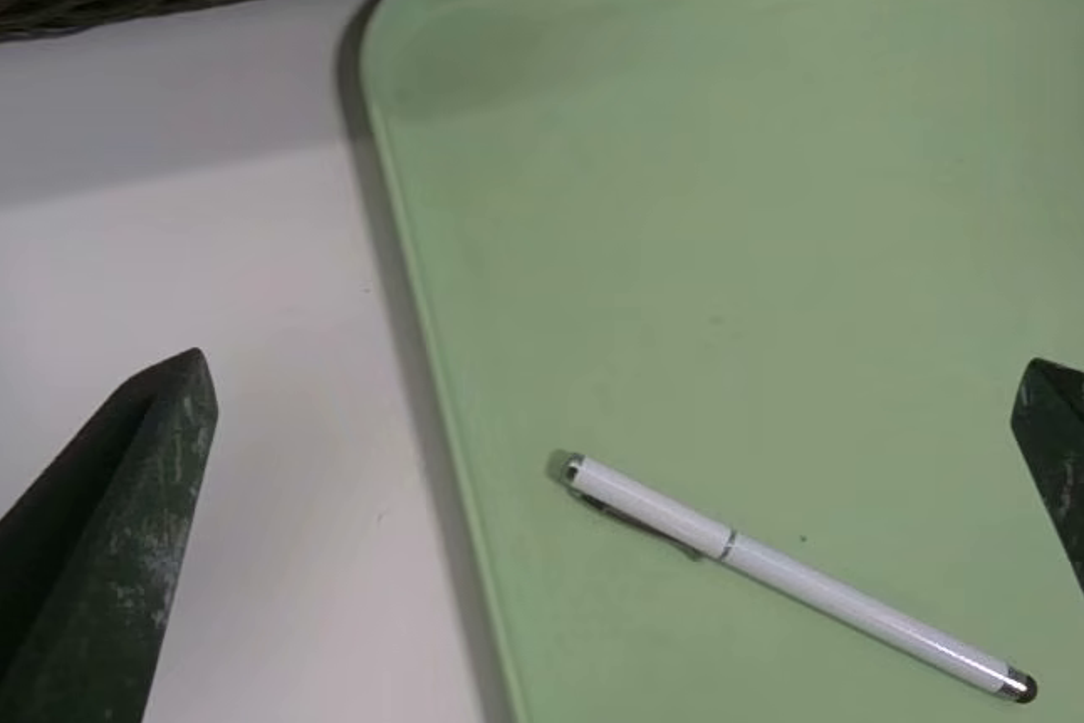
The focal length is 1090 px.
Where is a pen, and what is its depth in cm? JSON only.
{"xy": [794, 577], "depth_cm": 28.3}
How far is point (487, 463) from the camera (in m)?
0.287
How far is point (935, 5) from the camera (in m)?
0.331
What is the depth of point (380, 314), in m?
0.294
